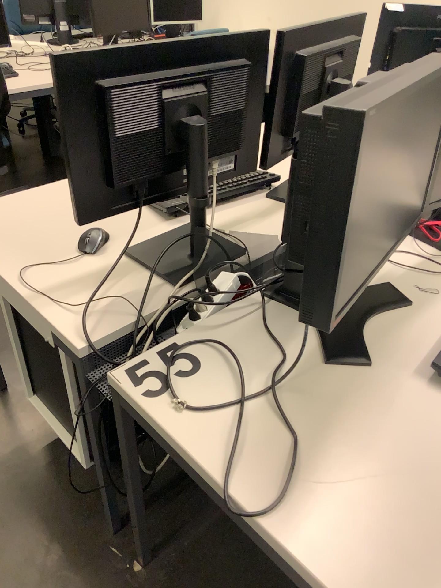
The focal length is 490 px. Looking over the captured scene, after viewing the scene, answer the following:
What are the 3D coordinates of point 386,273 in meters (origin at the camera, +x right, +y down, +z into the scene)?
(0.43, -0.04, 1.27)

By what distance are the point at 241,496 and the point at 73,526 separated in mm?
922

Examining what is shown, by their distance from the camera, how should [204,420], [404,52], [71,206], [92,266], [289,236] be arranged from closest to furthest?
[289,236], [204,420], [71,206], [92,266], [404,52]

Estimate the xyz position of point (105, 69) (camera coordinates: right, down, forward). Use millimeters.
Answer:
(-223, -428, 956)

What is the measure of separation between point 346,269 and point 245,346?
295mm

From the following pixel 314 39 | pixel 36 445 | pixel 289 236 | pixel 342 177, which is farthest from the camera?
pixel 36 445

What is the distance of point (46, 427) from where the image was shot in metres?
1.69

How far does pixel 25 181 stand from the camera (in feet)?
10.8

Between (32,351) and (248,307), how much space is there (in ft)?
2.30

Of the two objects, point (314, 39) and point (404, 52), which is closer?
point (314, 39)

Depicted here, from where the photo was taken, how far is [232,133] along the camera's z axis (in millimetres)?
1228

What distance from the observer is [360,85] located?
0.77 m

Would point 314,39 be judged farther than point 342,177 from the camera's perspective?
Yes

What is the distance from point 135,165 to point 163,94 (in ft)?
0.54

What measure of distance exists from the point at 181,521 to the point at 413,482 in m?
0.90

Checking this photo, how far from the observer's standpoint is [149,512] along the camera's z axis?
147cm

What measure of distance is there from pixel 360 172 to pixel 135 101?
0.81 m

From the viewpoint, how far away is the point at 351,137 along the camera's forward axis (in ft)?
2.10

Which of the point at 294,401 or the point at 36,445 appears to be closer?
the point at 294,401

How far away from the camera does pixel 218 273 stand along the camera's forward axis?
1220 millimetres

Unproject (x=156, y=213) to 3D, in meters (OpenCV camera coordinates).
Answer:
(-0.19, -0.23, 1.50)

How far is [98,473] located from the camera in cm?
132

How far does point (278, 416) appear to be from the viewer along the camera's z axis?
871 millimetres
